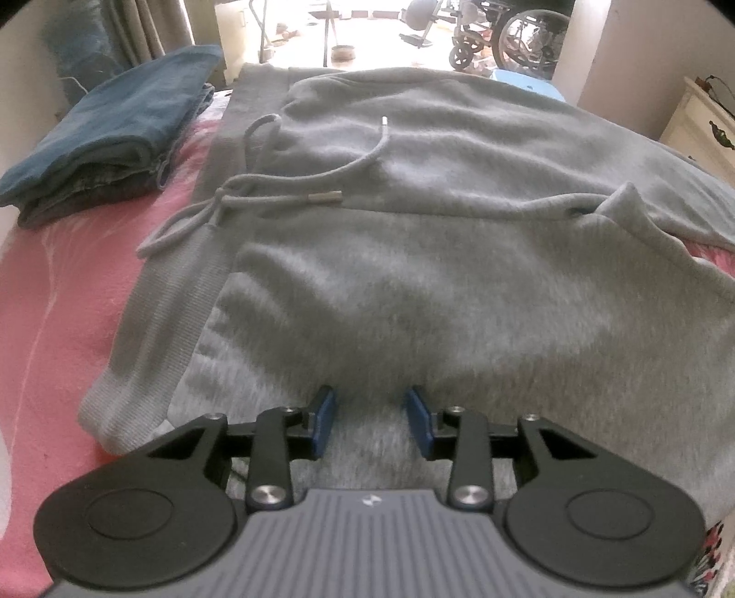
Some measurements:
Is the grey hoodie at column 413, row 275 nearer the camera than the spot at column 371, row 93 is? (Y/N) Y
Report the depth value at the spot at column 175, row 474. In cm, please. 6.1 centimetres
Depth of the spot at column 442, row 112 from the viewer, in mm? 239 millimetres
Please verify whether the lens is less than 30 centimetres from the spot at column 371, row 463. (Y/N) Y
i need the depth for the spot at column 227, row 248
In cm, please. 17.2 centimetres
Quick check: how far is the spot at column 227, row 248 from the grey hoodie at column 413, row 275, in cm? 10.0 centimetres
